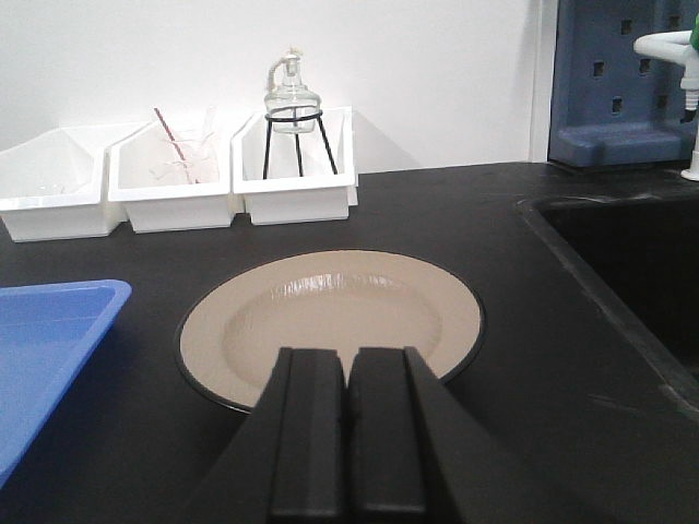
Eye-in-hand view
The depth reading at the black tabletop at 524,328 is 18 inches.
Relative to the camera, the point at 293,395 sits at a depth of 4 inches.
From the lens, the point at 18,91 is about 34 inches away.
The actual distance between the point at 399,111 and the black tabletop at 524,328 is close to 20 inches.
